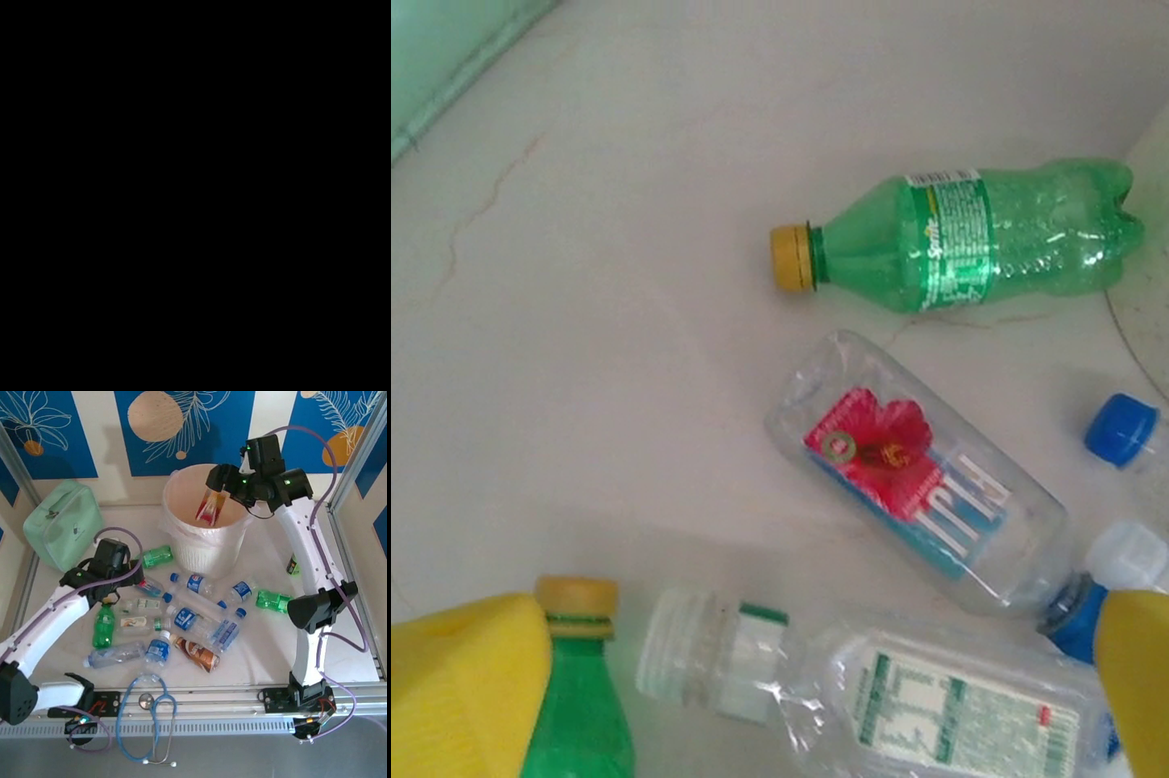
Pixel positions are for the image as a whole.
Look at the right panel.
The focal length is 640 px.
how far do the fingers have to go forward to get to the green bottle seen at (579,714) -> about 7.4 centimetres
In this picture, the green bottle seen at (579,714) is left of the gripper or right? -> left
